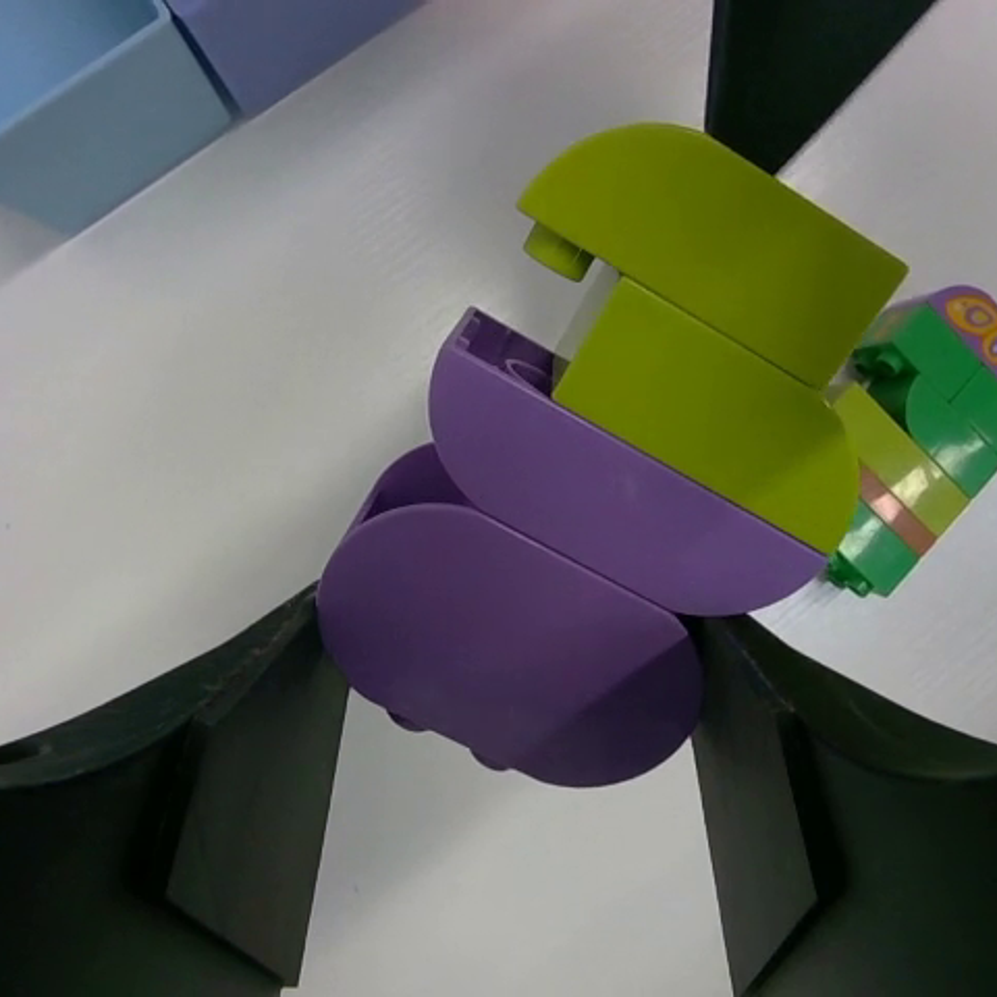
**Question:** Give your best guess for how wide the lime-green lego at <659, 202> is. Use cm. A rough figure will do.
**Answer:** About 2 centimeters, judging by the image.

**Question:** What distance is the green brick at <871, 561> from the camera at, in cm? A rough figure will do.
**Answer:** It's 29 centimeters away.

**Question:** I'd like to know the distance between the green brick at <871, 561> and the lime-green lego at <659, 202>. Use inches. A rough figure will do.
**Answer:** My estimate is 9 inches.

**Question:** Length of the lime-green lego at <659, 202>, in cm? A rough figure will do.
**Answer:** Approximately 5 centimeters.

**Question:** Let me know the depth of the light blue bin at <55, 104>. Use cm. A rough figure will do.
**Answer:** Somewhere near 21 centimeters.

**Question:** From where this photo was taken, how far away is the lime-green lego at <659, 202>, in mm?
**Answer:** I'd say 99 millimeters.

